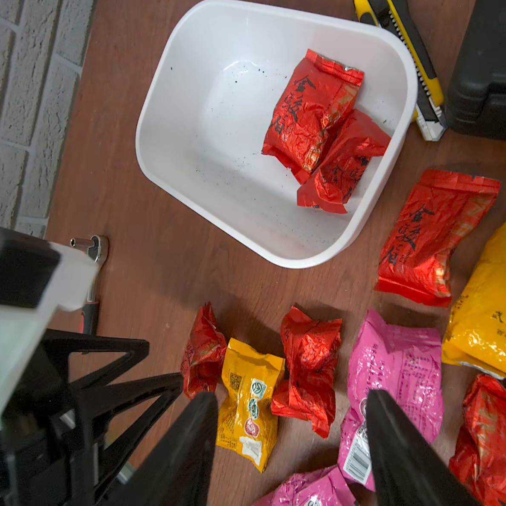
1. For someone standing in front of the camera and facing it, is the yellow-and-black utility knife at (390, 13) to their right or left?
left
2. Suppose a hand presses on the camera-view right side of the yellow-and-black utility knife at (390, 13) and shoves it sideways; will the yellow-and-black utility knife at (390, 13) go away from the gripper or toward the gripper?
toward the gripper
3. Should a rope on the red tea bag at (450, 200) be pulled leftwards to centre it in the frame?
yes
